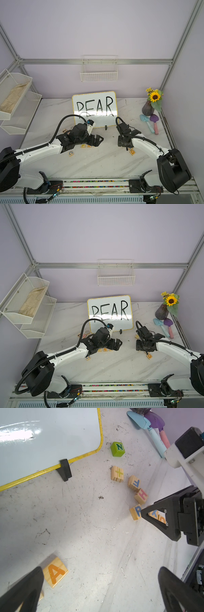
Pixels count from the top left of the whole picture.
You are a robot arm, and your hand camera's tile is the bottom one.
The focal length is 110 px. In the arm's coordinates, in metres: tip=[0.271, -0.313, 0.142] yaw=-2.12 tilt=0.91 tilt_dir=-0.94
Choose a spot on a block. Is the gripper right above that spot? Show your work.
Block: at (55, 572)
Spot straight below the gripper: (71, 563)
Offset right in the image ≈ -0.026 m
Offset up in the image ≈ -0.011 m
Image right, in the arm's axes = (cos(yaw), sin(yaw)) = (cos(-2.12), sin(-2.12)) = (-0.522, -0.853)
Image up, in the arm's axes = (-sin(yaw), cos(yaw)) = (0.853, -0.522)
Move = offset right * image right + offset up * image up = -0.026 * (-0.522, -0.853) + (-0.011) * (0.853, -0.522) = (0.004, 0.028) m
Goal = tip + move = (0.271, -0.313) + (0.004, 0.028) = (0.275, -0.285) m
Length of the move = sqrt(0.004^2 + 0.028^2) = 0.028 m
Lined up (within 0.02 m)? 0.028 >= 0.02, so no
